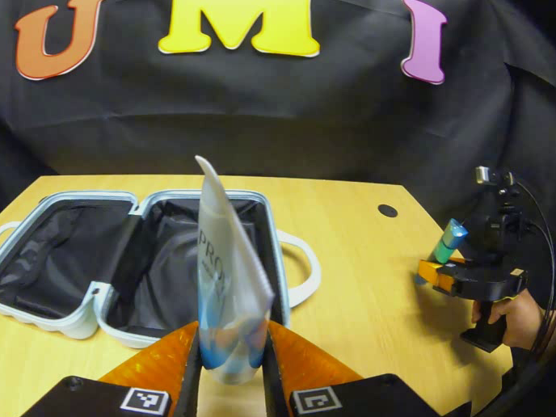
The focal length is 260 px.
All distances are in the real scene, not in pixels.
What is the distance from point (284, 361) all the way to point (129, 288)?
0.954 ft

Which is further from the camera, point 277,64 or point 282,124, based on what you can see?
point 282,124

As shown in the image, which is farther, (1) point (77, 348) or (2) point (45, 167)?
(2) point (45, 167)

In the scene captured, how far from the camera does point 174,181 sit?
1.983ft

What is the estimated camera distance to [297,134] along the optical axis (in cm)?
59.5

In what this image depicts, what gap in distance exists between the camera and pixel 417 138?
0.64 metres

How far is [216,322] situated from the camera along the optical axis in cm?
8.3

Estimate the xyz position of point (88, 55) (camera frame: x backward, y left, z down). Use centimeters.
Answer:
(-38.0, 42.0, -42.5)

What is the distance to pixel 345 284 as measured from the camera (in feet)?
1.31

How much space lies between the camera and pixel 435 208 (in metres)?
0.79

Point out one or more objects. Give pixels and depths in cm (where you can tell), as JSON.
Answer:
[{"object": "handle", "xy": [305, 269]}, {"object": "wooden table", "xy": [368, 301], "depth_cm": 37.4}, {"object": "small blue-capped bottle", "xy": [450, 237], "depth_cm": 34.9}, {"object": "flat white-and-blue tube", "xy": [228, 276], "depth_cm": 7.9}]

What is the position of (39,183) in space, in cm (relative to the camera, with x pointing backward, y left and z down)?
(-50.6, 68.0, -9.1)

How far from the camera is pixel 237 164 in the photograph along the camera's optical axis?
63.2 cm

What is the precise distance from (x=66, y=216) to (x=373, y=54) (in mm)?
777

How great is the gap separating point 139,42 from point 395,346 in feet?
2.64

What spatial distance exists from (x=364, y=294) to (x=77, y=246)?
1.570ft

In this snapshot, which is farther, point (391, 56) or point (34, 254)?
point (391, 56)

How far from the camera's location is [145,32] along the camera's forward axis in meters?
0.39
